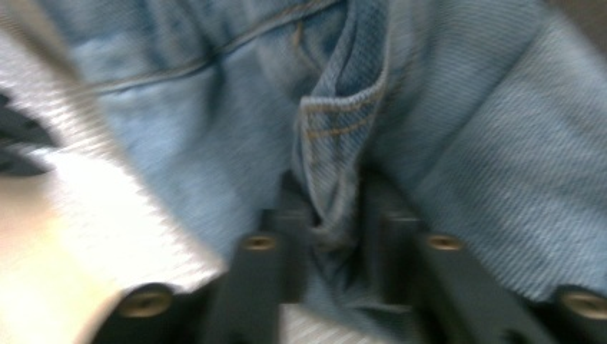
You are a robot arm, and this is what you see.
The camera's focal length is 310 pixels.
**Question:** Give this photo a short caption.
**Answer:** Gripper close to folded blue denim

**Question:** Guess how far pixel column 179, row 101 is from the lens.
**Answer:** ~3.7 inches.

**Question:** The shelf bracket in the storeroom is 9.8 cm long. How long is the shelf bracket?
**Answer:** The shelf bracket is 9.8 cm long.

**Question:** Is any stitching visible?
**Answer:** Yes, there is visible stitching along the seams of the fabric.

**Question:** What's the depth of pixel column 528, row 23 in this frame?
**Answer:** ~3.0 inches.

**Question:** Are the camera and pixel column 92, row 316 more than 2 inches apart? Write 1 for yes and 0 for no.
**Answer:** 1

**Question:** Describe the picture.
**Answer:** A close-up, slightly blurry view shows blue denim with stitched seams on a pale surface, with dark gripper parts along the bottom edge and a dark object at the left.

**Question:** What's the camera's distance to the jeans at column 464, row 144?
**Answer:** ~3.2 inches.

